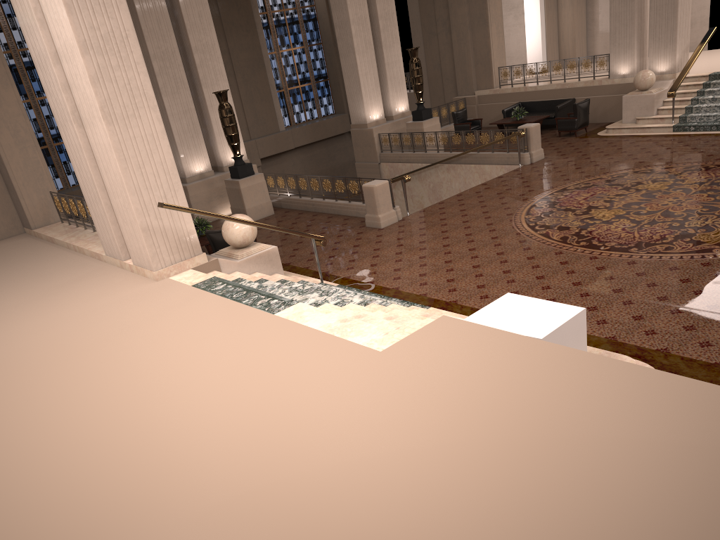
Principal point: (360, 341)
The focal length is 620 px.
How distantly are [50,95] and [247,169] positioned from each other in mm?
6073

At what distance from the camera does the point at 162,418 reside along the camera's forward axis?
4661 mm

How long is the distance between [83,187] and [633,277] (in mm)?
7395

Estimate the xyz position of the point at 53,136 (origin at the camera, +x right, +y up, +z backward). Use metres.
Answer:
(-9.43, 6.30, -19.03)

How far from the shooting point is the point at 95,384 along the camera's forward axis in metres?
5.40

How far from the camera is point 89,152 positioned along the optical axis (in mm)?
7981

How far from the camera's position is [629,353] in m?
6.14

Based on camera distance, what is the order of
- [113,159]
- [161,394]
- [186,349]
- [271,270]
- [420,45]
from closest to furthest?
[161,394], [186,349], [113,159], [271,270], [420,45]

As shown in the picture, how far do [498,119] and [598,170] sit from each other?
25.7 ft

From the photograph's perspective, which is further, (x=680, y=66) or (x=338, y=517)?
(x=680, y=66)

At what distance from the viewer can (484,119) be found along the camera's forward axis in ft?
65.8

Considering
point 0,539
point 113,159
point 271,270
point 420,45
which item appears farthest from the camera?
point 420,45

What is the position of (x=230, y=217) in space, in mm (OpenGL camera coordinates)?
(-1584, 1516, -7604)

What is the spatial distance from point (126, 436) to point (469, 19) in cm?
1895

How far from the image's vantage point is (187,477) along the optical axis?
12.8ft

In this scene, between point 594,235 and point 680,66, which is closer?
point 594,235

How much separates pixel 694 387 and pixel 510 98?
17367 millimetres

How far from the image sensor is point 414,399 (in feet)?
14.0

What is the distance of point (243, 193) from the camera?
13.8 metres

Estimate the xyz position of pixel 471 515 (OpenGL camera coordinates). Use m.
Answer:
(0.57, -0.89, -3.17)

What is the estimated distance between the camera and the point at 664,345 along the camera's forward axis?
6151mm

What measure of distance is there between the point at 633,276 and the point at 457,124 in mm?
12176
